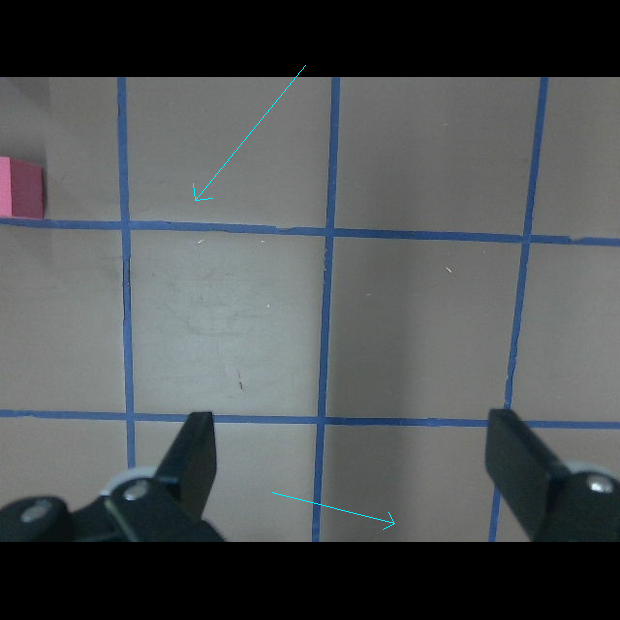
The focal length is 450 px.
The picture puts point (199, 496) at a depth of 5.0 in.
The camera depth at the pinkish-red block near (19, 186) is 18.9 in.
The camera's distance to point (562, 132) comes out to 21.0 in.
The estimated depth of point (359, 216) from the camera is 21.3 in.
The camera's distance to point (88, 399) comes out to 22.2 in.
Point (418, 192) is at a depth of 21.2 in.
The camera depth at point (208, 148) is 20.5 in.
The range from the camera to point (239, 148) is 20.6 in.
